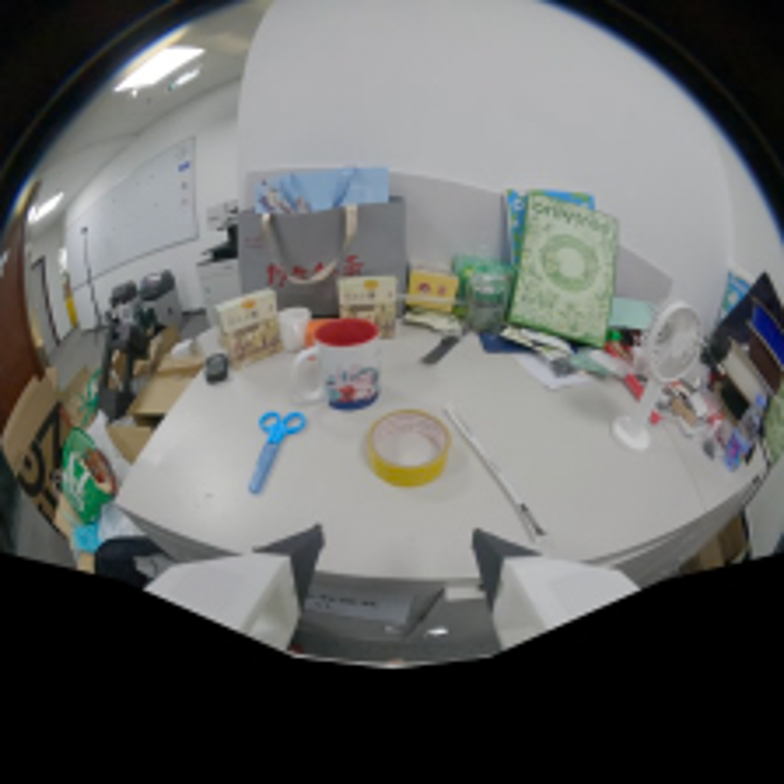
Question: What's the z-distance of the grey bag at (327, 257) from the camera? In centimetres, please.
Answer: It's about 49.0 centimetres away.

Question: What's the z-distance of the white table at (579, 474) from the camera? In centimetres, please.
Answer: It's about 30.1 centimetres away.

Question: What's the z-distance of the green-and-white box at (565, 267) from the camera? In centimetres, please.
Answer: It's about 48.4 centimetres away.

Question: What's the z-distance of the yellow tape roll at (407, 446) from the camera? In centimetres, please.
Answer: It's about 34.4 centimetres away.

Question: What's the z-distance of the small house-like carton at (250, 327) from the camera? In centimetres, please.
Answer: It's about 45.1 centimetres away.

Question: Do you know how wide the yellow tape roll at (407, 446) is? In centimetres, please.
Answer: Close to 8.5 centimetres.

